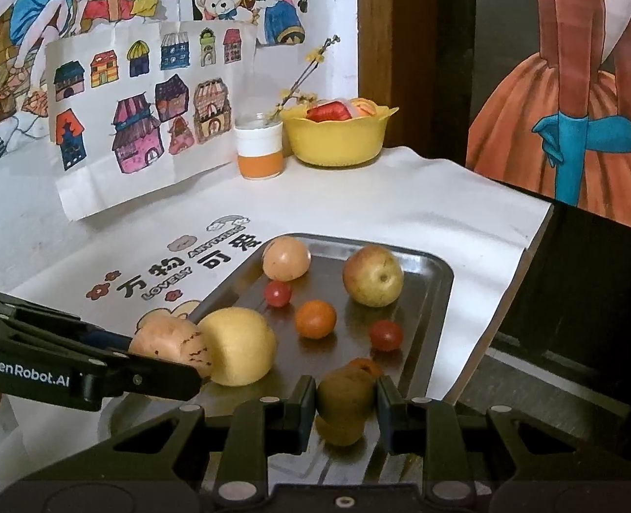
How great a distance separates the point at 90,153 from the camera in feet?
1.421

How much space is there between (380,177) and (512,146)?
0.422 meters

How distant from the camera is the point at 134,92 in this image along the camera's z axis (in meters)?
0.441

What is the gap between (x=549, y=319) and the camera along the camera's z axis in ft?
2.942

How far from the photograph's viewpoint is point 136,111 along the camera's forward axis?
45.6cm

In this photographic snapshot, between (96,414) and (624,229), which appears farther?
(624,229)

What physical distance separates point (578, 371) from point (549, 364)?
0.342ft

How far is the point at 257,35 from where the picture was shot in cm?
57.4

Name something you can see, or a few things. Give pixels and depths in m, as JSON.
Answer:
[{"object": "white-and-orange cup", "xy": [259, 151], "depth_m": 0.598}, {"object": "large yellow fruit", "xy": [239, 345], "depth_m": 0.229}, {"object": "metal tray", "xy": [440, 274], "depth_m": 0.339}, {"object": "big tan round fruit", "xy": [170, 345], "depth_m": 0.181}, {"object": "brown-green kiwi-like fruit", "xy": [345, 393], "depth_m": 0.125}, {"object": "yellow bowl", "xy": [339, 139], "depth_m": 0.591}]

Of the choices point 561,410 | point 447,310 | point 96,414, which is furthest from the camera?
point 561,410

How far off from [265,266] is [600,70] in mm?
811

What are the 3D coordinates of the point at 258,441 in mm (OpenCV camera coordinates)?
(-13, 39, 70)

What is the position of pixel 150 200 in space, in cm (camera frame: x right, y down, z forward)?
(-26.2, -9.3, 53.7)

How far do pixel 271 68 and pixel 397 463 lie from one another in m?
0.666

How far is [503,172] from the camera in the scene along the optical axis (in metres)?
0.820

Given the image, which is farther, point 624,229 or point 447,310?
point 624,229

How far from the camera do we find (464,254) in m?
0.392

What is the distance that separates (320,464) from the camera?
0.196 metres
